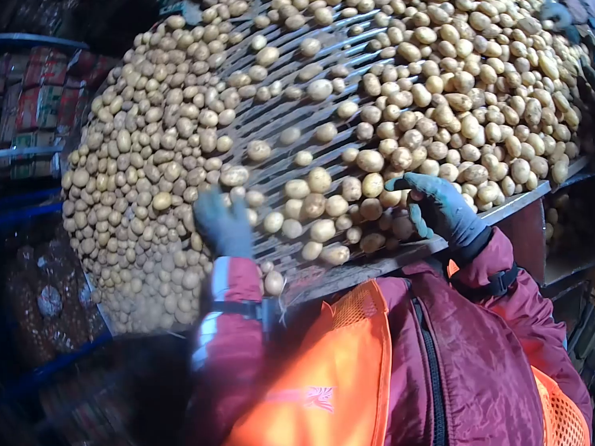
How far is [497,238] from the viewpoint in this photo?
0.266 m

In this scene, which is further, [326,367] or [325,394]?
[326,367]

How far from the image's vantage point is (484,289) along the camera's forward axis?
0.939 feet

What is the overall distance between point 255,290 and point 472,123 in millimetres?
545

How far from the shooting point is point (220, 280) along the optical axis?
41.4 cm

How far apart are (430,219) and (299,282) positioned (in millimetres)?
327

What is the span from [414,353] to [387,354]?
25mm

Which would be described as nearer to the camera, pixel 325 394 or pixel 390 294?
pixel 325 394

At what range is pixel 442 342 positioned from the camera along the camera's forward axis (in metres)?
0.173

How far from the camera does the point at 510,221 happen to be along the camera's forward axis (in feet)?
1.529

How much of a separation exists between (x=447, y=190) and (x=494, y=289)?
0.171 metres

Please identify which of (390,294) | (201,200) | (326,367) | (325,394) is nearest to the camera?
(325,394)

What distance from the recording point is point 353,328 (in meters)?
0.250

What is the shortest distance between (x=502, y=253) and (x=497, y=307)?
79 mm

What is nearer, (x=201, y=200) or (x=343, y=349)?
(x=343, y=349)

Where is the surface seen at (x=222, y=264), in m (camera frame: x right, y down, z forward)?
(-0.138, 0.076, 0.432)

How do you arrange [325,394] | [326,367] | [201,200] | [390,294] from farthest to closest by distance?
1. [201,200]
2. [390,294]
3. [326,367]
4. [325,394]

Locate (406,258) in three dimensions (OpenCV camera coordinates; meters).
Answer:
(0.220, 0.072, 0.458)

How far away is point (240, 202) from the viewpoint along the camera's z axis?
51.9 cm

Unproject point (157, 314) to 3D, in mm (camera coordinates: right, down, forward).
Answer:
(-435, 282, 634)

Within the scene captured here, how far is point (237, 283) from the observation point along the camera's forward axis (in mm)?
407

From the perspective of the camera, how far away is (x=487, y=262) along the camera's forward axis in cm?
26.4

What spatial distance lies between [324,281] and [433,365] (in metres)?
0.368
